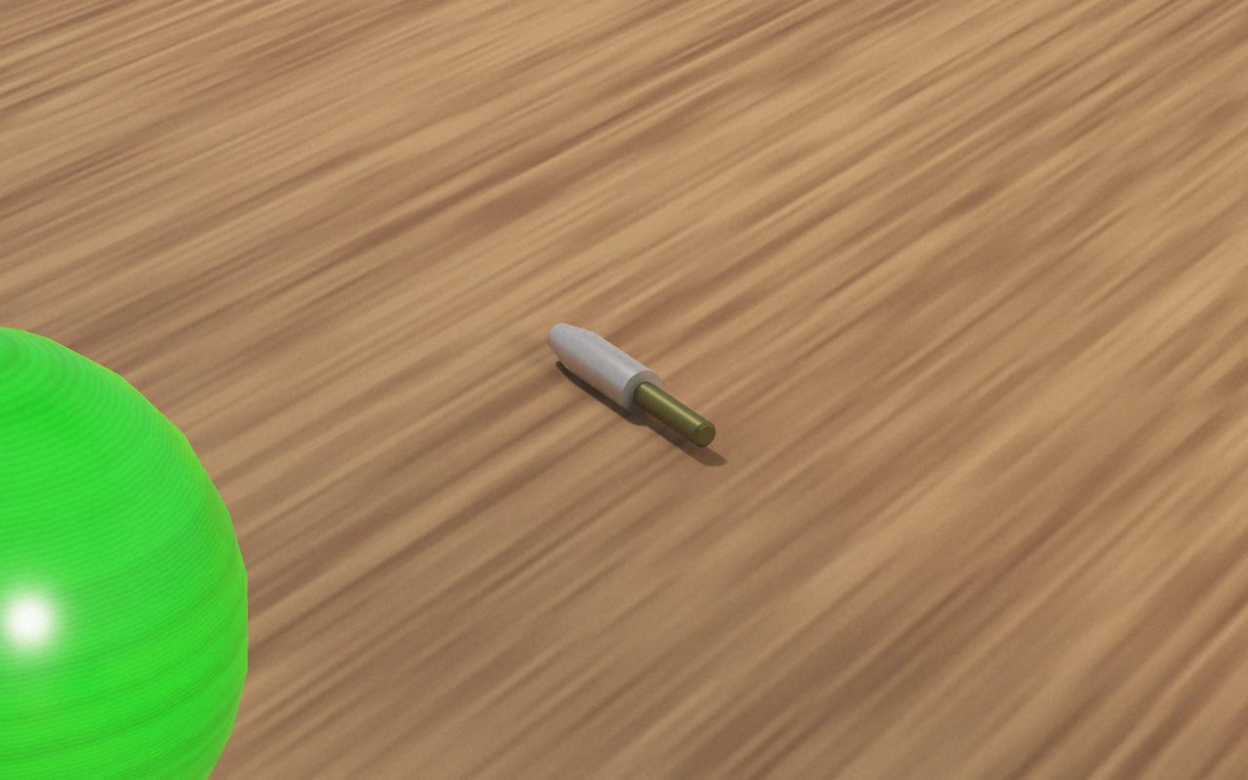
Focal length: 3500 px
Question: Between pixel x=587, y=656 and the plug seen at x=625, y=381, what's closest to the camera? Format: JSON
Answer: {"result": "pixel x=587, y=656"}

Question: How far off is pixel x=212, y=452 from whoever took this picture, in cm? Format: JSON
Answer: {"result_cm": 50.7}

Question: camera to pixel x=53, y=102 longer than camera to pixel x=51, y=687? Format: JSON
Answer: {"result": true}

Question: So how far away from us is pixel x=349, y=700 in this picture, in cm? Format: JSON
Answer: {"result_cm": 43.9}

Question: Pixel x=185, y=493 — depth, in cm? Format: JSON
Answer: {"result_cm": 37.0}

